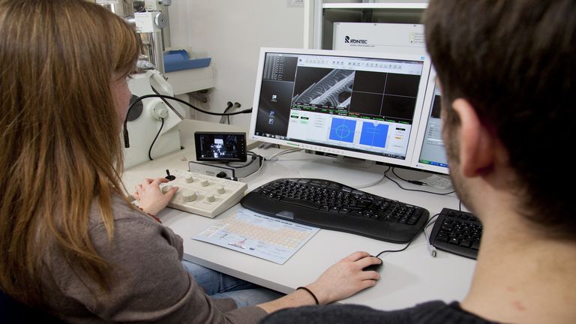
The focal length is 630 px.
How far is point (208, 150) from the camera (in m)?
1.853
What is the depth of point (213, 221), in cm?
158.1
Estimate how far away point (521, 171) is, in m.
0.930
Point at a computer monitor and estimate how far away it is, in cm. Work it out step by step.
Position in the image: (340, 102)
Edges: (255, 96), (421, 108)
Span in pixels = √((421 − 255)² + (108 − 96)²) = 166 px
Real span ≈ 47.1 cm
Distance = focal length × real span ÷ span in pixels = 630 × 47.1 ÷ 166 = 178.8 cm
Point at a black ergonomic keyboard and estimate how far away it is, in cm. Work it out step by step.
Position in the image: (337, 208)
Edges: (247, 193), (424, 223)
Span in pixels = √((424 − 247)² + (223 − 193)²) = 180 px
Real span ≈ 45.0 cm
Distance = focal length × real span ÷ span in pixels = 630 × 45.0 ÷ 180 = 157.5 cm
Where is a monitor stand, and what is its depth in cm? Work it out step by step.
Position in the image: (344, 171)
Edges: (300, 167), (383, 174)
Span in pixels = √((383 − 300)² + (174 − 167)²) = 83 px
Real span ≈ 25.1 cm
Distance = focal length × real span ÷ span in pixels = 630 × 25.1 ÷ 83 = 190.5 cm
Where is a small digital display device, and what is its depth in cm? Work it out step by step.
Position in the image: (220, 146)
Edges: (196, 145), (245, 148)
Span in pixels = √((245 − 196)² + (148 − 145)²) = 49 px
Real span ≈ 14.5 cm
Distance = focal length × real span ÷ span in pixels = 630 × 14.5 ÷ 49 = 186.4 cm
